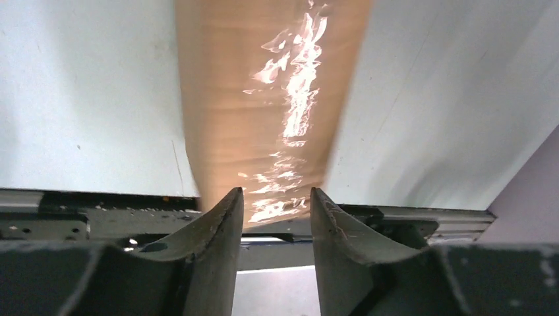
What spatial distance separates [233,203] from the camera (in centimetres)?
12.6

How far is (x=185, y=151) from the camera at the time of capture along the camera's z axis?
1.013 ft

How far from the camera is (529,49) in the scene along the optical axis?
0.408m

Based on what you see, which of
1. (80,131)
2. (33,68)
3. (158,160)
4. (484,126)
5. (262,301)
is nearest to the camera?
(33,68)

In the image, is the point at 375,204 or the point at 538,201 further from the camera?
the point at 538,201

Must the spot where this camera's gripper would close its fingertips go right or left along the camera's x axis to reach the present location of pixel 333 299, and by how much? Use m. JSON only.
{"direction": "right", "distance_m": 0.021}

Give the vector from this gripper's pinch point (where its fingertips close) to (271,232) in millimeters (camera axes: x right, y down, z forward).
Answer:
(-13, 92, 276)

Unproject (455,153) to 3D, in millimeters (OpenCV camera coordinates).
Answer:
(298, -10, 483)

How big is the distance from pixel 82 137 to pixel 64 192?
0.069 m

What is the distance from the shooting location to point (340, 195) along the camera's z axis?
1.442 feet

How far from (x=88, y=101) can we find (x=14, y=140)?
2.82 inches

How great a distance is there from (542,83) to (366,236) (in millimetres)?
571

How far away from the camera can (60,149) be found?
0.263 meters

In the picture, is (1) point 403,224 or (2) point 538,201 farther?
(2) point 538,201

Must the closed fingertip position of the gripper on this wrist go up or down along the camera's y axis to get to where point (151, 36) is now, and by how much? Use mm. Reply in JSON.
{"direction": "up", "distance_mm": 121}

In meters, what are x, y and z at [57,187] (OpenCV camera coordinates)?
(-0.224, 0.029, 0.280)

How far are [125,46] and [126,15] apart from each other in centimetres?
2.4

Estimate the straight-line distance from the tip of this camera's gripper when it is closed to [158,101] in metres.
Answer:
0.181

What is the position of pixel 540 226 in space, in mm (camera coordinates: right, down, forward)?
(549, 143, 594)

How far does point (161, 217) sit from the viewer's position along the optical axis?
34.2 centimetres

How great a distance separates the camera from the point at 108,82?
0.807ft

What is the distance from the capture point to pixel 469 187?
567 millimetres

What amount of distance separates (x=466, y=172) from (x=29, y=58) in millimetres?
635

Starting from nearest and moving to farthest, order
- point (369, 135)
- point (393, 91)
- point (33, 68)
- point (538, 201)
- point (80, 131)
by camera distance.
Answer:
point (33, 68) → point (80, 131) → point (393, 91) → point (369, 135) → point (538, 201)

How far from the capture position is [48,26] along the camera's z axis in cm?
21.2

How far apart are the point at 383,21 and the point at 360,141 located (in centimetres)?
15.1
